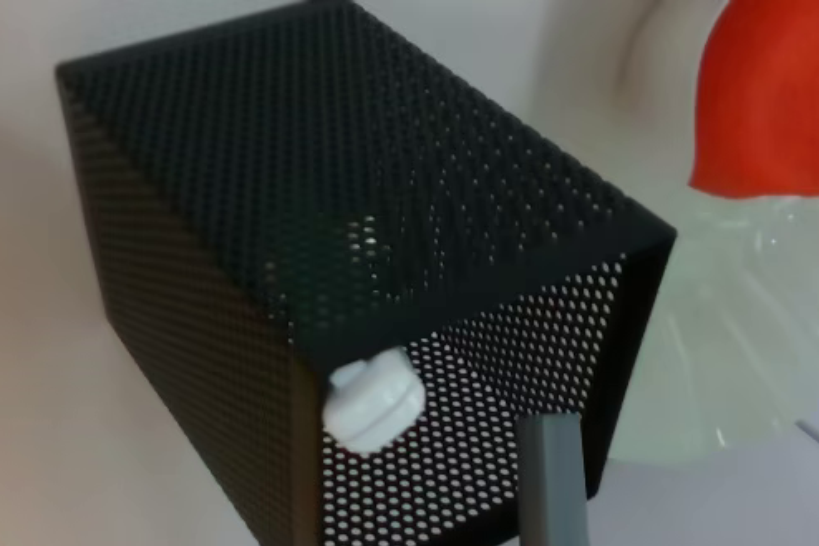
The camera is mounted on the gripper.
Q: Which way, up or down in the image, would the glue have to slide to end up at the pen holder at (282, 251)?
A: Up
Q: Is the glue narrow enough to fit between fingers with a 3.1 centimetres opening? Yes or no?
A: Yes
